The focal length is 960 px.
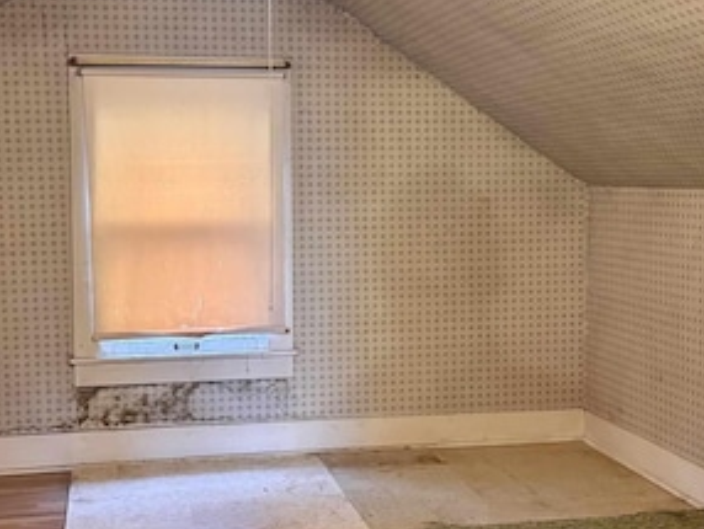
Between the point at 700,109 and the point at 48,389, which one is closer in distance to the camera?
the point at 700,109

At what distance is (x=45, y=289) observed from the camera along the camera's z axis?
12.6 ft

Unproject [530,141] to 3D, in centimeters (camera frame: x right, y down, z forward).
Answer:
(77, -54, 414)

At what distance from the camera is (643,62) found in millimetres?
2732

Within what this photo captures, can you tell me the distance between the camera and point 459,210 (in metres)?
4.19

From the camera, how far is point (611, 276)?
13.5 feet

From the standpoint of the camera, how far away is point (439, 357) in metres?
4.23

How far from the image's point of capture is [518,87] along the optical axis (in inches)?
140

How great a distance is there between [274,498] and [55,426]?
103 cm

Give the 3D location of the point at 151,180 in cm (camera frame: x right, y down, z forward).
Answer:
(-82, -34, 388)

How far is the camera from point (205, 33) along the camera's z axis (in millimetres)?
3913

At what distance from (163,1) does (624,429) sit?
102 inches

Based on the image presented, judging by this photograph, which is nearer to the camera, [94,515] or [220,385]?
[94,515]

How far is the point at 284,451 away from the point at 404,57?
1770 mm

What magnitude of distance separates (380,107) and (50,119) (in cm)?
137

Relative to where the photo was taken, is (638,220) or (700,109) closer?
(700,109)

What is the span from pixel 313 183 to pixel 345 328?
0.64m

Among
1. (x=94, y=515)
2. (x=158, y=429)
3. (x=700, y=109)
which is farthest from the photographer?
(x=158, y=429)

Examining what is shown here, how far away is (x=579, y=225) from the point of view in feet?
14.1

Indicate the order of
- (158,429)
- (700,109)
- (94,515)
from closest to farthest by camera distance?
(700,109) → (94,515) → (158,429)

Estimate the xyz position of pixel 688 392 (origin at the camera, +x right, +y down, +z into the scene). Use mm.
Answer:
(1234, 469, 3538)

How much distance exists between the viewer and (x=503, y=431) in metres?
4.30

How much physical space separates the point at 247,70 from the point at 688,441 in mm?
2255
